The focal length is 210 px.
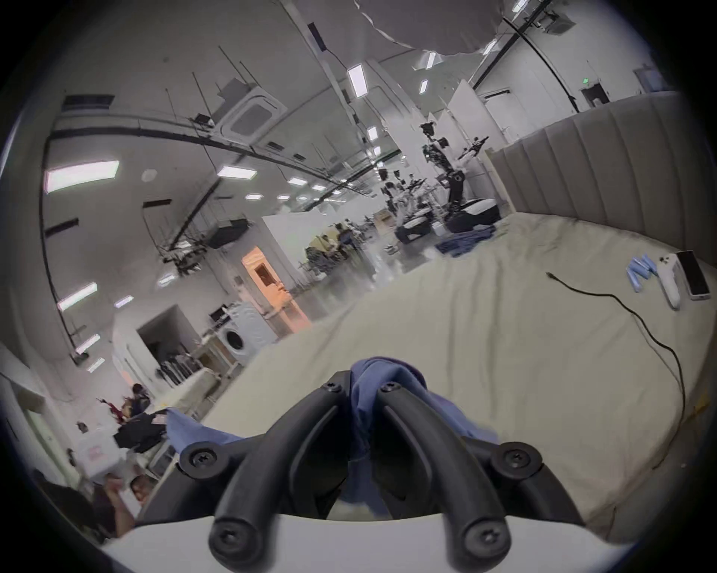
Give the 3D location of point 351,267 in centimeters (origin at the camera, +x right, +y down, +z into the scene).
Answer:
(-16.6, -51.5, 557.8)

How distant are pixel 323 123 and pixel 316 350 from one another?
7934mm

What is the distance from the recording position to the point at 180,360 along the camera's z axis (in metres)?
4.66

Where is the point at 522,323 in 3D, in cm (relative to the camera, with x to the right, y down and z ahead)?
(36.1, 8.2, 37.2)

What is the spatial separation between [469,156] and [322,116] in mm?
6159

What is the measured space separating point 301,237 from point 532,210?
7729mm

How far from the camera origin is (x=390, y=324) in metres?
0.75

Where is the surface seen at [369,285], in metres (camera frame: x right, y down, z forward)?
(0.179, -0.013, 3.272)

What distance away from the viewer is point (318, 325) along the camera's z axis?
1.21 m

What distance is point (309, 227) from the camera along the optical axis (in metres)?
7.83

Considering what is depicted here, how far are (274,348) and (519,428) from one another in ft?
4.51

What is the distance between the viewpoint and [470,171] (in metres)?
3.29

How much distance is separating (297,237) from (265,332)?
17.079 ft

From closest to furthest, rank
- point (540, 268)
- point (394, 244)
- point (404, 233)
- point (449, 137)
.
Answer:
point (540, 268) < point (449, 137) < point (404, 233) < point (394, 244)

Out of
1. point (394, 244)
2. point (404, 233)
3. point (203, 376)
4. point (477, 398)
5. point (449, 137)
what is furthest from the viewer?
point (394, 244)

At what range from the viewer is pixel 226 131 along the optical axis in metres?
2.34

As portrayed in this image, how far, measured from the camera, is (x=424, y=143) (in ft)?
16.44

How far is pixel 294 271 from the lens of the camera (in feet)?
24.36

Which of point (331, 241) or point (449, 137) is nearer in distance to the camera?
point (449, 137)

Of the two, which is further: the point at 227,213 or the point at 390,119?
the point at 227,213

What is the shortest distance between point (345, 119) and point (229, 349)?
26.003ft

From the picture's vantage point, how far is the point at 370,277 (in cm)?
371.4

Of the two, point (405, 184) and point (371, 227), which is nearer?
point (405, 184)
